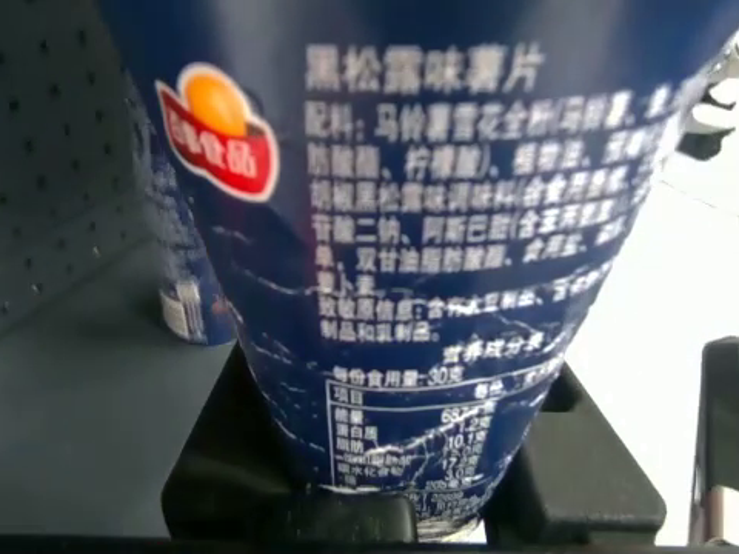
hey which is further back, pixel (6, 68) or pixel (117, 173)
Pixel (117, 173)

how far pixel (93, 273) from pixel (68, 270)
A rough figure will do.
Approximately 2 cm

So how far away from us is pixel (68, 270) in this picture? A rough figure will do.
Approximately 33 cm

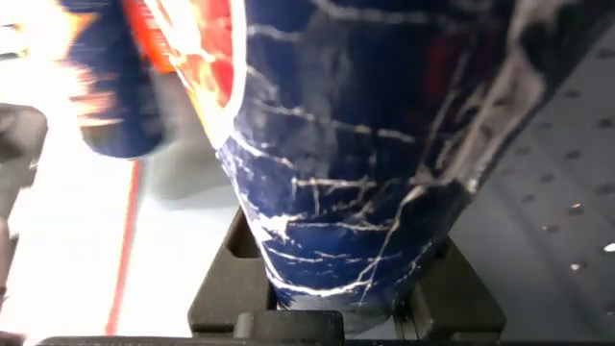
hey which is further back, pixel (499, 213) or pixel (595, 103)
Pixel (499, 213)

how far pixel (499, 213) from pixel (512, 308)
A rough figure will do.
Approximately 7 cm

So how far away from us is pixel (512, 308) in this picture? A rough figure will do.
Approximately 21 cm

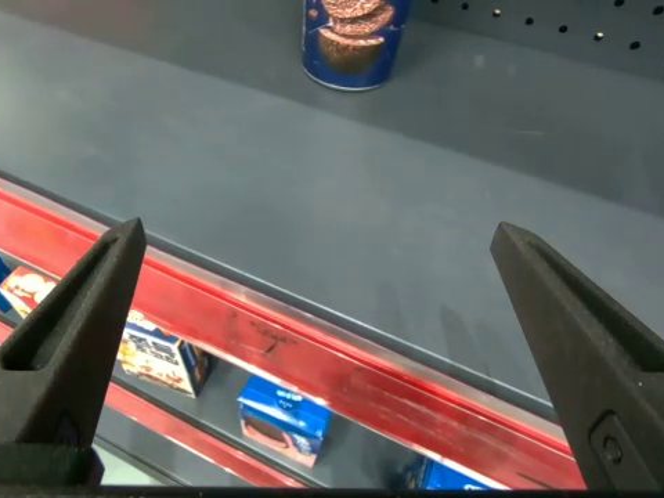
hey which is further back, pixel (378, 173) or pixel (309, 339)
Pixel (378, 173)

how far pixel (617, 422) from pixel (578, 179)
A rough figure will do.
Approximately 27 cm

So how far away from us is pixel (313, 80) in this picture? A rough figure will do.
Approximately 34 cm

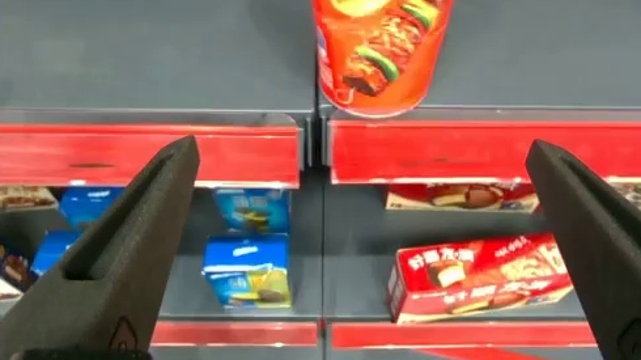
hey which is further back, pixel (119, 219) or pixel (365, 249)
Pixel (365, 249)

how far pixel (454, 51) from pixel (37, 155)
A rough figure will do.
Approximately 27 cm

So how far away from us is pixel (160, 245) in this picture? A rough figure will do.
Approximately 10 cm

